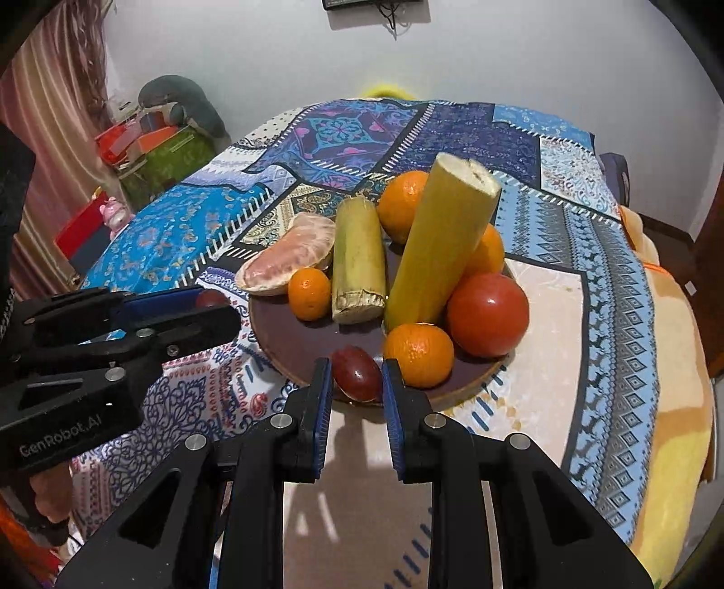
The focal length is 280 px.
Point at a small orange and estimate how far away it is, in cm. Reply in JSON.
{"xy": [418, 355], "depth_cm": 13.0}
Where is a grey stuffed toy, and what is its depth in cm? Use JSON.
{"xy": [183, 99], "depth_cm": 95.9}
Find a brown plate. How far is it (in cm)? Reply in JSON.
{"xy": [308, 344], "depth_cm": 17.6}
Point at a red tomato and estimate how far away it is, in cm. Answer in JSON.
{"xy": [487, 315], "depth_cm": 13.0}
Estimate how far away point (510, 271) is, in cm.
18.8
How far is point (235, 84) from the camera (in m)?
1.011
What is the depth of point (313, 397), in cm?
8.9
